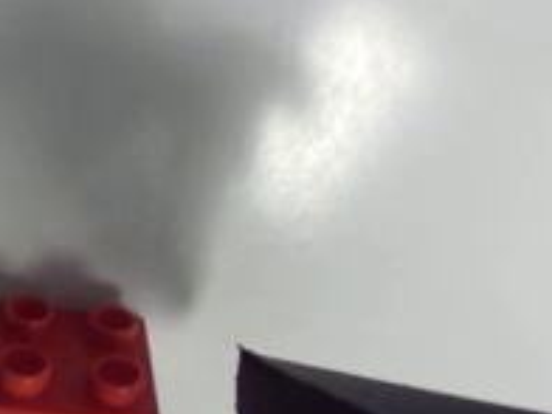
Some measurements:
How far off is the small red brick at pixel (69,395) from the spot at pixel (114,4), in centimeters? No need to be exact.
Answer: 7 centimetres.
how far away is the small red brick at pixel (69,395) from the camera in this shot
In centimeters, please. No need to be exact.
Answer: 10 centimetres.
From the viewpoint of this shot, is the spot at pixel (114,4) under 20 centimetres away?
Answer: Yes.
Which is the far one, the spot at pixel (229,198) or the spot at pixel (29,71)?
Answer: The spot at pixel (229,198).
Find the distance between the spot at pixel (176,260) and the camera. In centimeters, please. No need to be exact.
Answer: 12 centimetres.
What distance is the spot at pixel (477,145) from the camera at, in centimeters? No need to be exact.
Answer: 13 centimetres.
